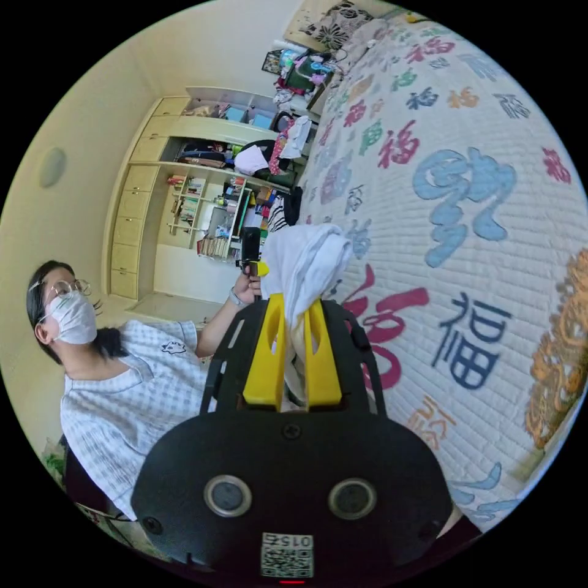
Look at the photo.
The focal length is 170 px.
The distance between the lens and the point at column 438, row 260 is 0.14 meters.
The point at column 410, row 266 sits 0.18 meters from the camera.
The z-distance from the camera to the point at column 255, row 157 is 1.26 meters.
Measured from the camera, the point at column 226, row 215 is 2.00 meters away.
Of the two, the point at column 199, row 242 and the point at column 269, row 164, the one nearest the camera is the point at column 269, row 164.
